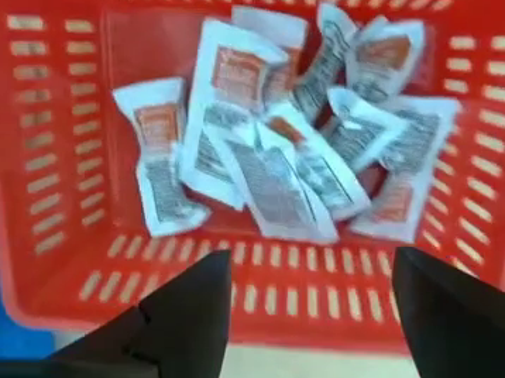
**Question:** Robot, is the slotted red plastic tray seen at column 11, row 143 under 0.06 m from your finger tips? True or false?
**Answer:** False.

